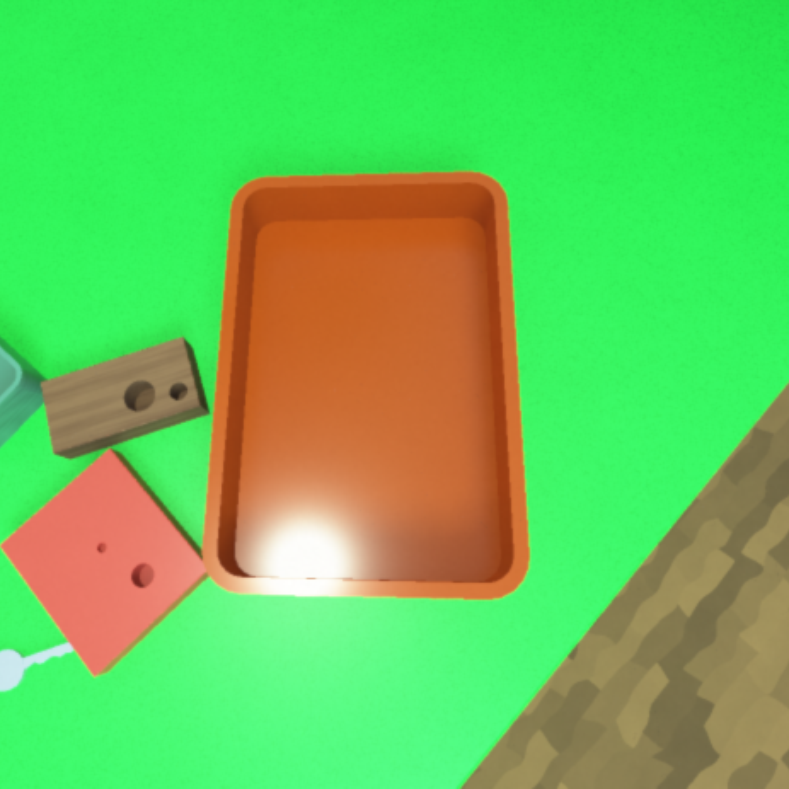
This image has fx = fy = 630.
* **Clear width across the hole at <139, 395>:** 0.020 m
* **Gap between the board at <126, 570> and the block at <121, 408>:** 0.006 m
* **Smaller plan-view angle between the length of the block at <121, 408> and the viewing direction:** 70 deg
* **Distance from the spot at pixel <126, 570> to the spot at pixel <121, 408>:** 0.096 m
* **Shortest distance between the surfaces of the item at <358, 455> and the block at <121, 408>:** 0.016 m
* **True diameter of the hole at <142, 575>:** 0.013 m
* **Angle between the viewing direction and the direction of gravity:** 16 deg
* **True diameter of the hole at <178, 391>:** 0.011 m
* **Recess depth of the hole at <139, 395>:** 0.018 m
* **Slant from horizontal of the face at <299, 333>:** 0 deg
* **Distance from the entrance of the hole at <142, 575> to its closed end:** 0.013 m
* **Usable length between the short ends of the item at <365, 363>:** 0.232 m
